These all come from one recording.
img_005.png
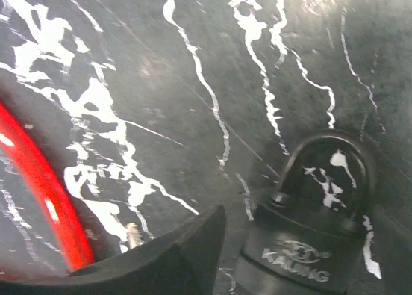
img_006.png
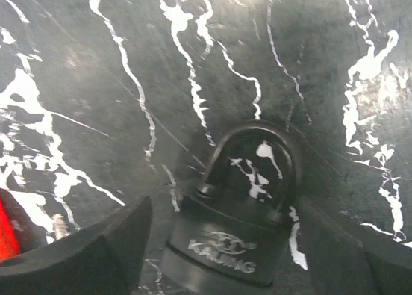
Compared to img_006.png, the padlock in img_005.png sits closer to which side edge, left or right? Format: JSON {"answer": "right"}
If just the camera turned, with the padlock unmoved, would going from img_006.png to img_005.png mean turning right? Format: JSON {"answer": "no"}
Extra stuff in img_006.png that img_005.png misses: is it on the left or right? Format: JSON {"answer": "right"}
